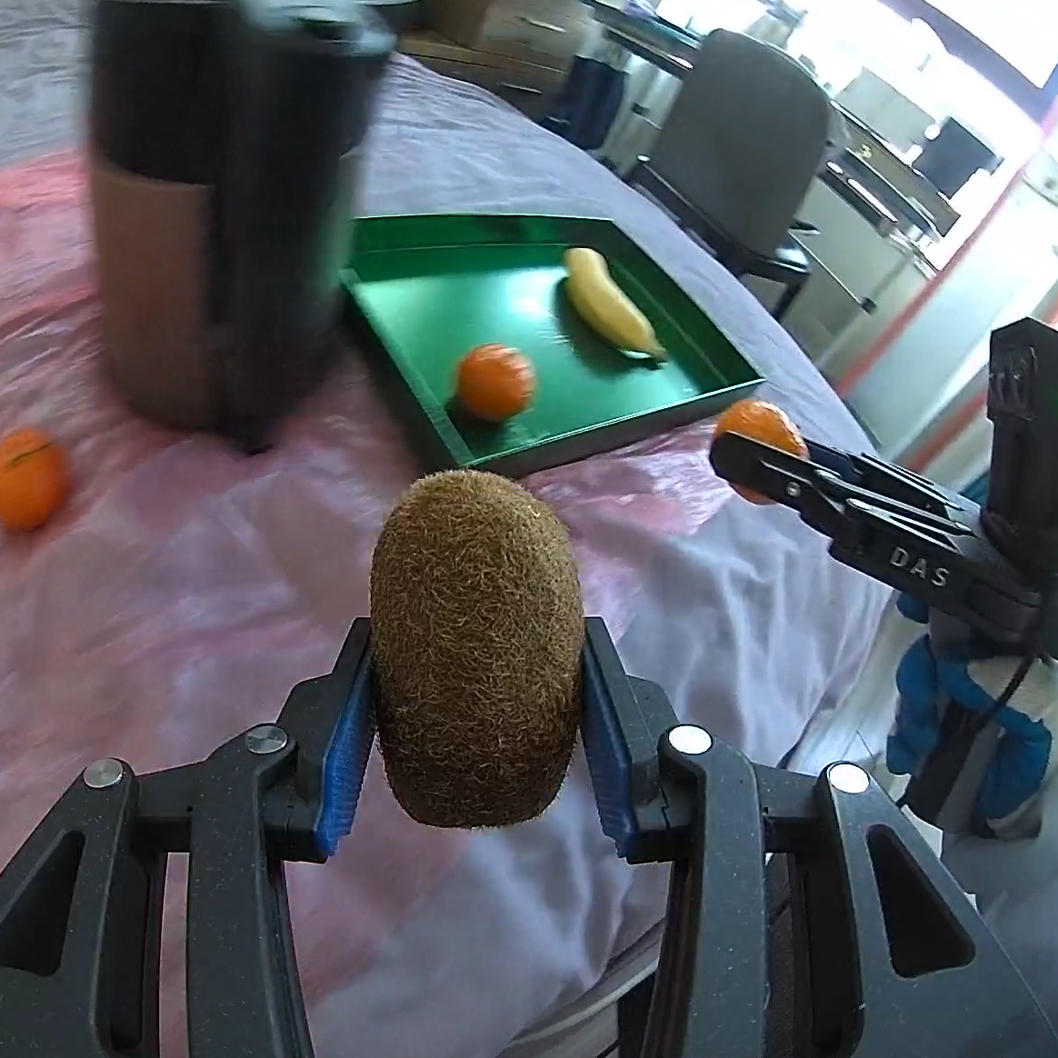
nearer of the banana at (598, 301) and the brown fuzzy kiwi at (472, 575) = brown fuzzy kiwi
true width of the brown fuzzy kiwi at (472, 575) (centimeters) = 4
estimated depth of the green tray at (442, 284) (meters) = 0.39
